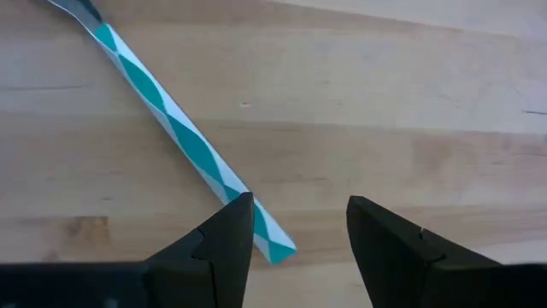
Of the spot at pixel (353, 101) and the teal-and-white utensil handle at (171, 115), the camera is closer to the teal-and-white utensil handle at (171, 115).
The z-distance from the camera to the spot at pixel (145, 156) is 0.117 m.
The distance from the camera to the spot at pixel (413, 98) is 0.135 m.
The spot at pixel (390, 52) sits 0.124 m from the camera.
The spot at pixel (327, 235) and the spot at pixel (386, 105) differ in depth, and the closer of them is the spot at pixel (386, 105).
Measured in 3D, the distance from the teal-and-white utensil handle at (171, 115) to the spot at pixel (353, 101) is 0.080 m.
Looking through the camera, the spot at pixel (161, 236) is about 0.131 m away.
